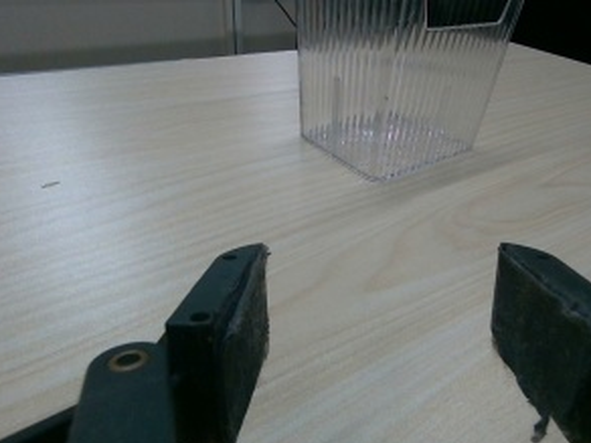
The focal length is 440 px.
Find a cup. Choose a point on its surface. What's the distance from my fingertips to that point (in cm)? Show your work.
Where the fingertips would meet: pixel (383, 272), depth ≈ 11.4 cm
Cup: pixel (399, 85), depth ≈ 22.4 cm
Forward = object depth − fingertip depth = 22.4 − 11.4 = 11.0 cm
Right of the fingertips ≈ 1.8 cm
Down from the fingertips ≈ -8.8 cm
Total distance = √(forward² + right² + down²) = √(11.0² + 1.8² + (-8.8)²) = 14.2 cm
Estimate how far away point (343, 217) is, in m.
0.227
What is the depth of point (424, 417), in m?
0.140
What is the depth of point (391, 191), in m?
0.253
